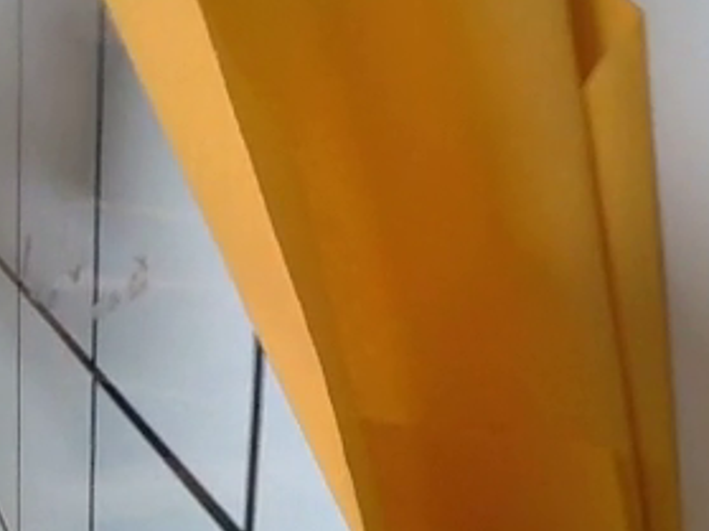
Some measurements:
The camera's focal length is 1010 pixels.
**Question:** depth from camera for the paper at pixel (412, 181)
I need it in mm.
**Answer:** Depth: 92 millimeters.

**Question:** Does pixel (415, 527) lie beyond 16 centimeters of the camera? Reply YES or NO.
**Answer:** NO.

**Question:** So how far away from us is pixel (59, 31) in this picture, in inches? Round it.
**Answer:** 11 inches or so.

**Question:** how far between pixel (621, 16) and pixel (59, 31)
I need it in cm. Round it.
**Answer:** 22 centimeters or so.

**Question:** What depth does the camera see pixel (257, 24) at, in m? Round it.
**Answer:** 0.10 meters.

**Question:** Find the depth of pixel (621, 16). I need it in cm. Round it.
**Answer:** About 8 centimeters from the camera.

